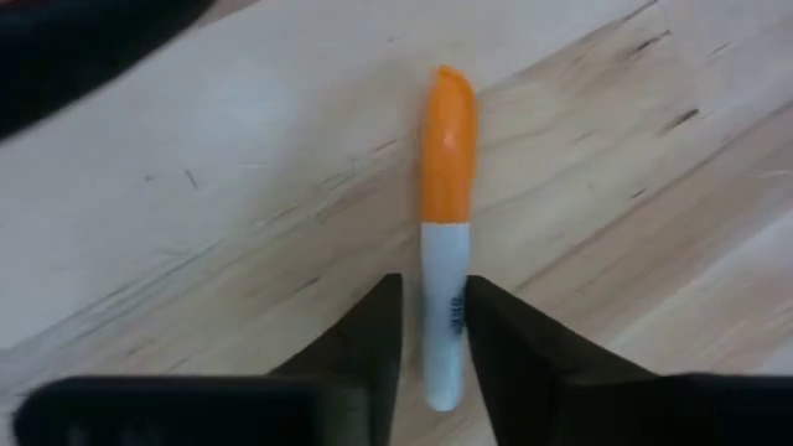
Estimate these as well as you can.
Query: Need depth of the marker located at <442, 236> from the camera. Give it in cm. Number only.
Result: 8.3
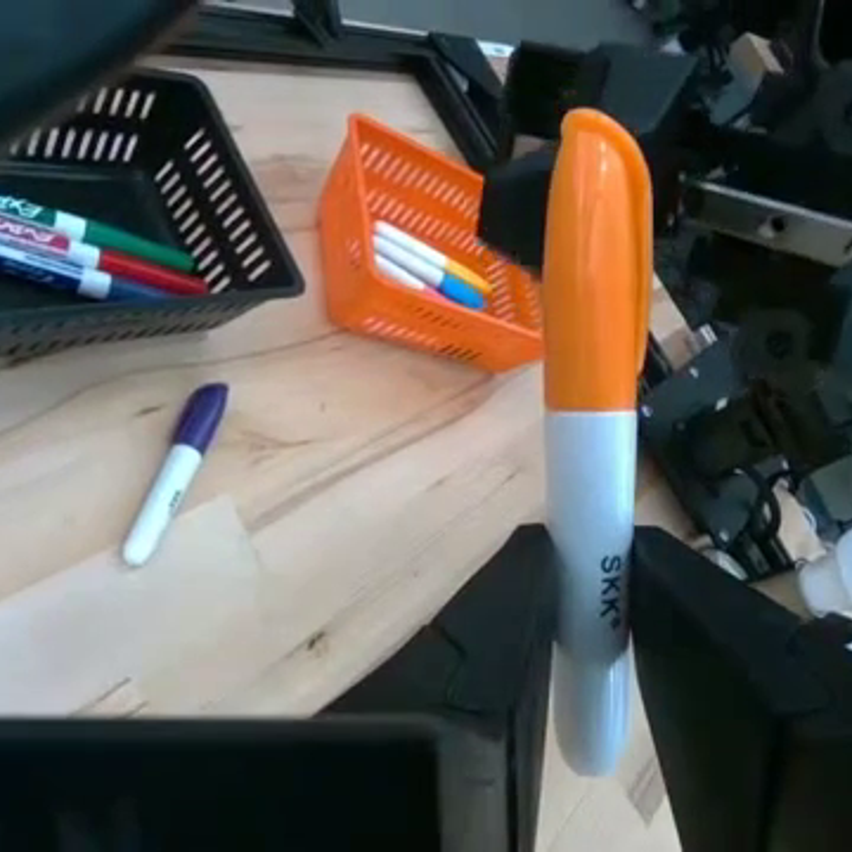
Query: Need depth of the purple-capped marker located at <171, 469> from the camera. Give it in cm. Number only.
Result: 30.1
